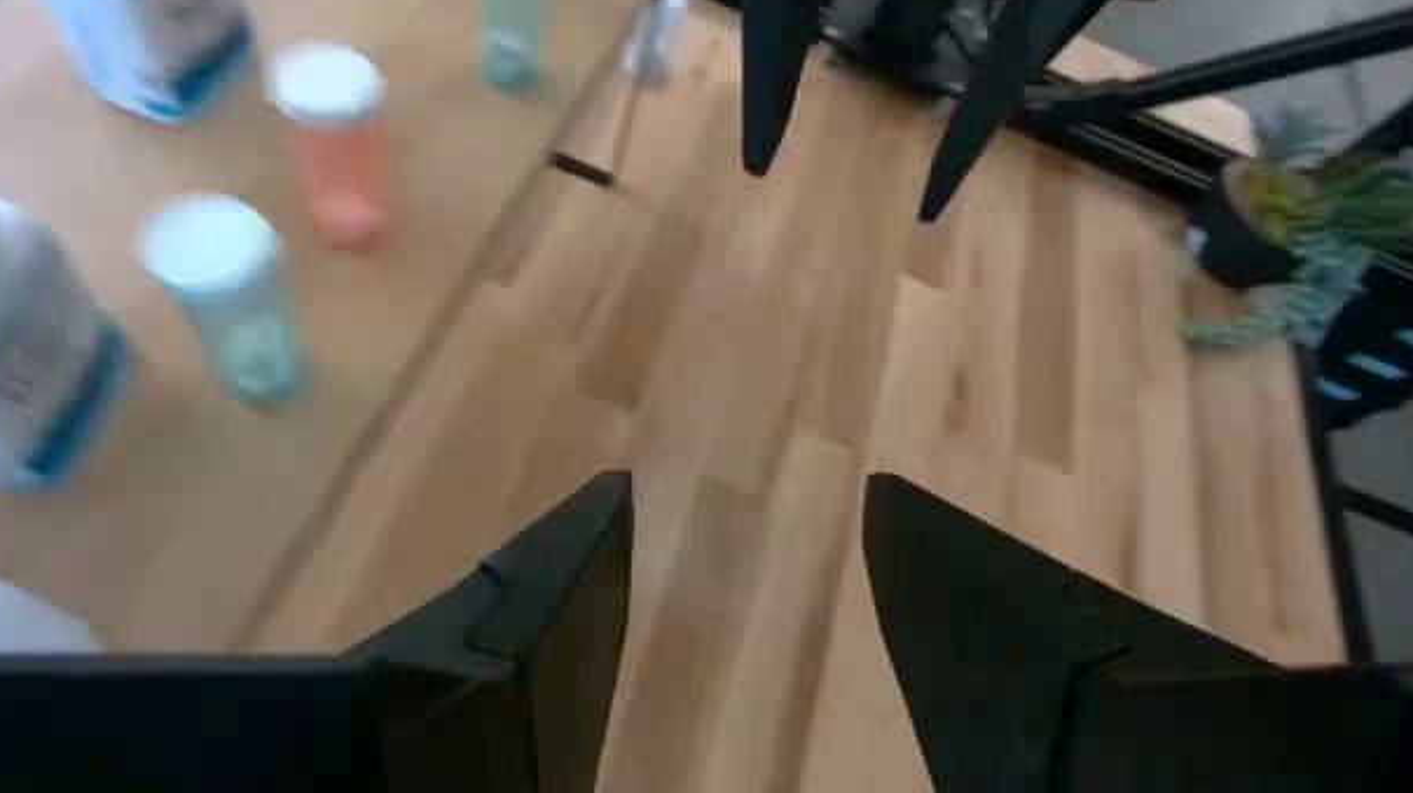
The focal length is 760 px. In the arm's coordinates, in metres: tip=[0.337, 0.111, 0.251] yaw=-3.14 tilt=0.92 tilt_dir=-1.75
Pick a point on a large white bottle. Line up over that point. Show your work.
Large white bottle: pixel (36, 356)
Where the gripper would land: (575, 732)
Offset right in the picture ≈ -0.147 m
Offset up in the picture ≈ 0.052 m
Picture right, in the arm's axes = (cos(yaw), sin(yaw)) = (cos(-3.14), sin(-3.14)) = (-1.000, -0.002)
Picture up, in the arm's axes = (-sin(yaw), cos(yaw)) = (0.002, -1.000)
Move = offset right × picture right + offset up × picture up = -0.147 × (-1.000, -0.002) + 0.052 × (0.002, -1.000) = (0.147, -0.052) m
Goal = tip + move = (0.337, 0.111) + (0.147, -0.052) = (0.484, 0.059) m
Length of the move = √(0.147² + (-0.052)²) = 0.156 m
Lined up before moving (within 0.02 m)? 0.156 ≥ 0.02, so no
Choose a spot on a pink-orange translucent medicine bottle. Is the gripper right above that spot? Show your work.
Pink-orange translucent medicine bottle: pixel (326, 87)
Where the gripper would land: (575, 732)
Offset right in the picture ≈ -0.099 m
Offset up in the picture ≈ 0.131 m
Picture right, in the arm's axes = (cos(yaw), sin(yaw)) = (cos(-3.14), sin(-3.14)) = (-1.000, -0.002)
Picture up, in the arm's axes = (-sin(yaw), cos(yaw)) = (0.002, -1.000)
Move = offset right × picture right + offset up × picture up = -0.099 × (-1.000, -0.002) + 0.131 × (0.002, -1.000) = (0.099, -0.131) m
Goal = tip + move = (0.337, 0.111) + (0.099, -0.131) = (0.436, -0.020) m
Length of the move = √(0.099² + (-0.131)²) = 0.164 m
Lined up (within 0.02 m)? 0.164 ≥ 0.02, so no
